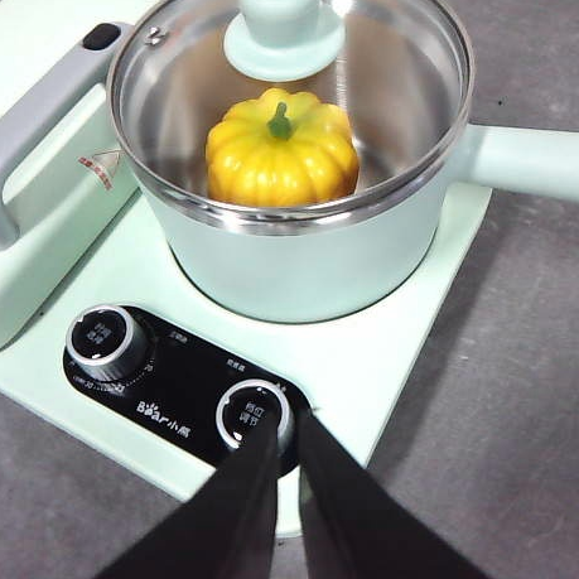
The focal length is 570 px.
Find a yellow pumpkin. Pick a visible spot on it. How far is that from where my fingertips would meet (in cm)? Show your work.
Where the fingertips would meet: at (290, 432), depth ≈ 12.3 cm
Yellow pumpkin: at (280, 152), depth ≈ 27.9 cm
Ahead = object depth − fingertip depth = 27.9 − 12.3 = 15.6 cm
Right of the fingertips ≈ -0.4 cm
Down from the fingertips ≈ -10.0 cm
Distance = √(ahead² + right² + down²) = √(15.6² + (-0.4)² + (-10.0)²) = 18.5 cm
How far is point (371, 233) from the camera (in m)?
0.231
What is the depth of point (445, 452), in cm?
30.6
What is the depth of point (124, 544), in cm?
29.8
